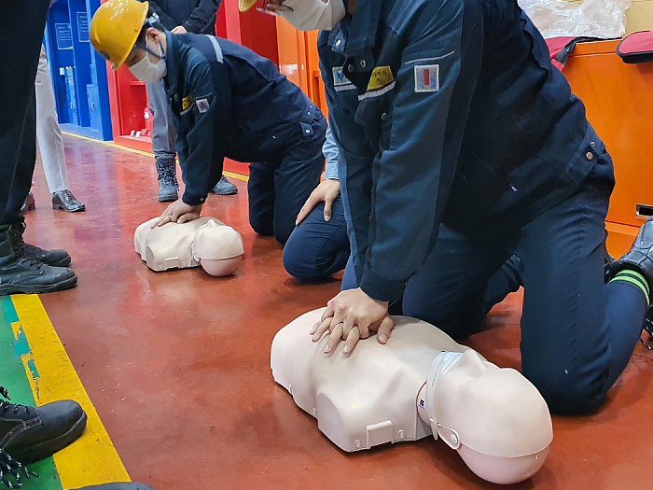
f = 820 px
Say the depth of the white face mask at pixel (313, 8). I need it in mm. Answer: around 1506 millimeters
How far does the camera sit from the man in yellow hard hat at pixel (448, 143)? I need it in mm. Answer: around 1509 millimeters
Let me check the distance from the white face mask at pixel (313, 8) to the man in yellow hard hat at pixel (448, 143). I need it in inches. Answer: around 13.7 inches
